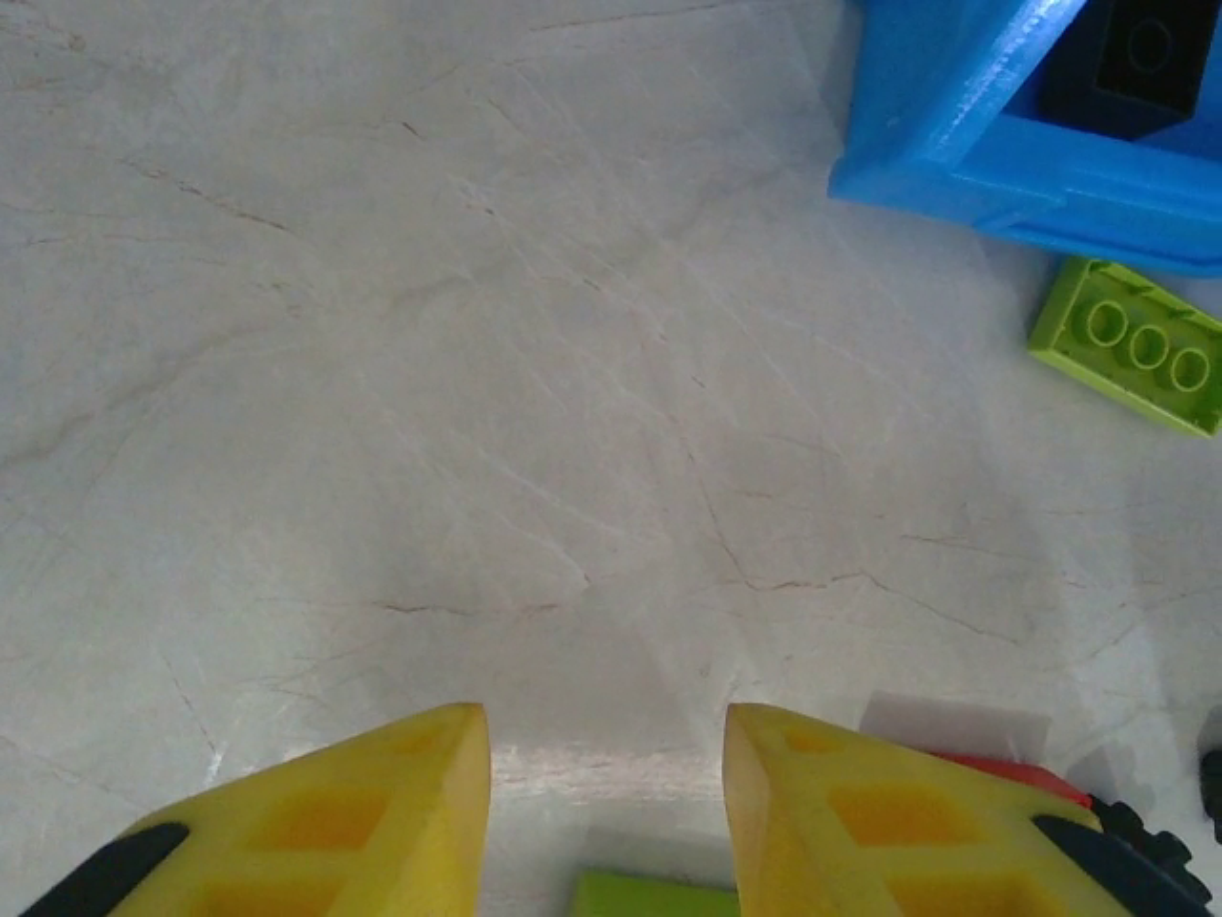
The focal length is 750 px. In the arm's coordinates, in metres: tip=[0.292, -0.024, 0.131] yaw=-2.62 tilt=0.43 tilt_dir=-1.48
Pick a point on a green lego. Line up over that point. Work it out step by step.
Green lego: pixel (1114, 329)
Where the gripper would land: (525, 566)
Gap right in the picture ≈ 0.169 m
Gap up in the picture ≈ 0.064 m
Picture right, in the arm's axes = (cos(yaw), sin(yaw)) = (cos(-2.62), sin(-2.62)) = (-0.867, -0.498)
Picture up, in the arm's axes = (-sin(yaw), cos(yaw)) = (0.498, -0.867)
Move = gap right × picture right + gap up × picture up = 0.169 × (-0.867, -0.498) + 0.064 × (0.498, -0.867) = (-0.115, -0.140) m
New position = tip + move = (0.292, -0.024) + (-0.115, -0.140) = (0.177, -0.164) m
Distance to move = √((-0.115)² + (-0.140)²) = 0.181 m
Lined up to begin with (within 0.02 m)? 0.181 ≥ 0.02, so no
